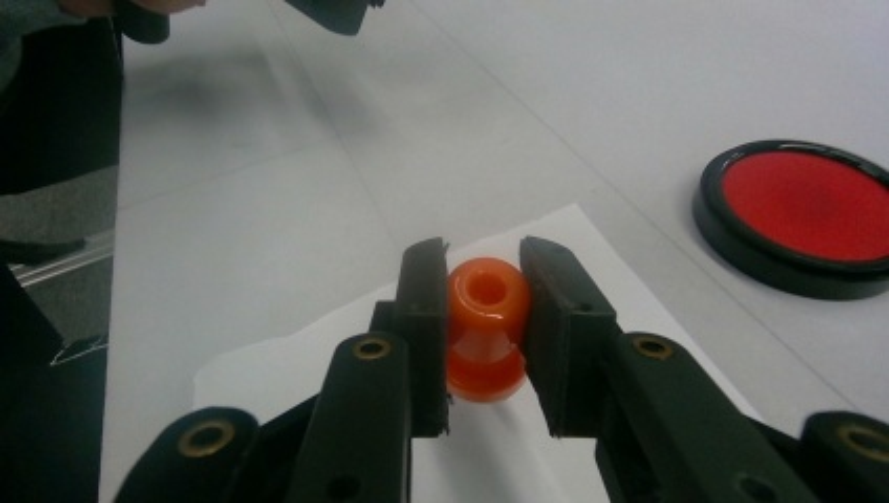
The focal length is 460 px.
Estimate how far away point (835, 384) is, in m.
0.130
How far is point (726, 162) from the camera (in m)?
0.174
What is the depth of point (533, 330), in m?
0.081
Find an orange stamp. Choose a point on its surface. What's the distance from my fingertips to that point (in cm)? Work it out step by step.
Where the fingertips would meet: at (479, 277), depth ≈ 11.2 cm
Orange stamp: at (485, 325), depth ≈ 8.2 cm
Ahead = object depth - fingertip depth = 8.2 - 11.2 = -3.0 cm
Right of the fingertips ≈ -0.1 cm
Down from the fingertips ≈ 0.7 cm
Straight-line distance = √(ahead² + right² + down²) = √((-3.0)² + (-0.1)² + 0.7²) = 3.1 cm
